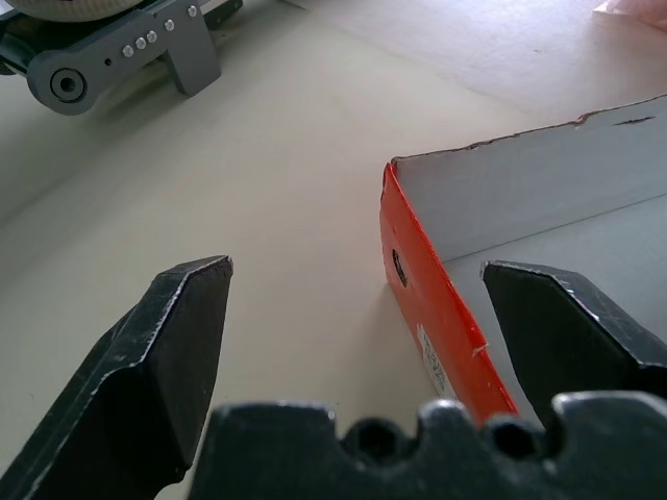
The camera is separated from point (396, 220) by 150 mm.
Looking through the camera, point (372, 322) is about 190 mm away.
The segment joining point (372, 322) and point (396, 220) has a length of 60 mm.
Point (642, 280) is at a depth of 199 mm.
Depth comparison of point (402, 345) and point (631, 247): the farther is point (631, 247).
